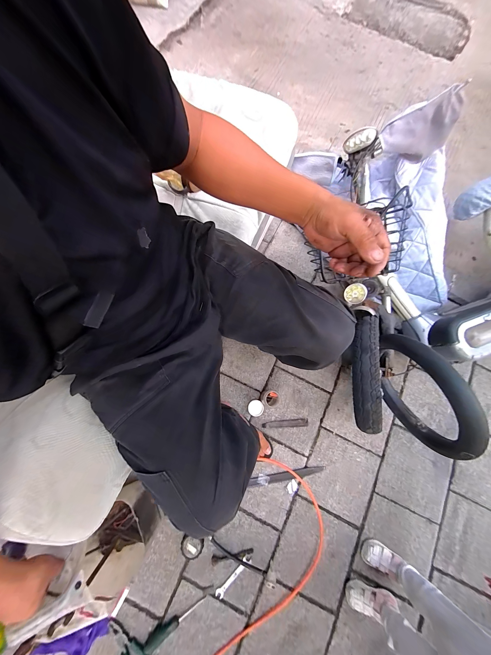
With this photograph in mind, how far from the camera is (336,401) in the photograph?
0.858 m

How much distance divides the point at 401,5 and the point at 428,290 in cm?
185.5

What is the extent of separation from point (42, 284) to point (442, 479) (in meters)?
1.202

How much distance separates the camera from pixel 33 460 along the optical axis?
15.53 inches

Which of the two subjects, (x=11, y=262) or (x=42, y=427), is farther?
(x=42, y=427)

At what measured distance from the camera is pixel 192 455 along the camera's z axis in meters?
0.363

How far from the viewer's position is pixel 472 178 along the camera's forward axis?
110.8cm

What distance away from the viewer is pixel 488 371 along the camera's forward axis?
88.2 cm

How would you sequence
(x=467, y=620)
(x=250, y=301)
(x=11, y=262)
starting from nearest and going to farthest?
(x=11, y=262) < (x=250, y=301) < (x=467, y=620)

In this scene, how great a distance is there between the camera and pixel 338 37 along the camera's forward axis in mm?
1252

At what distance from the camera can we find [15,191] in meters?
0.137

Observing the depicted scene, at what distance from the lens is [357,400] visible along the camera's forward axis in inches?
22.48

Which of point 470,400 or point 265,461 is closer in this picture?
point 470,400

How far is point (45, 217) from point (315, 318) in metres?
0.346

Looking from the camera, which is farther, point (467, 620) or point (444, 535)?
point (444, 535)

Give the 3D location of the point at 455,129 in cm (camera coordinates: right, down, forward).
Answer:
(105.9, -99.5, 111.9)

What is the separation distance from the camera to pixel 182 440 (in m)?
0.375

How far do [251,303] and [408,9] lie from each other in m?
2.259

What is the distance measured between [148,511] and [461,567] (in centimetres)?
103.0

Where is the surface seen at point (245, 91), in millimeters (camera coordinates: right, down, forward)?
(0, -645, 608)

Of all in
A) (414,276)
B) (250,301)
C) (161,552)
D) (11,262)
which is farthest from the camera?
(414,276)

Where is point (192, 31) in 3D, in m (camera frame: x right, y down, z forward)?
(-0.297, -1.660, 1.248)

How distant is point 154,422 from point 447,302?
3.814ft
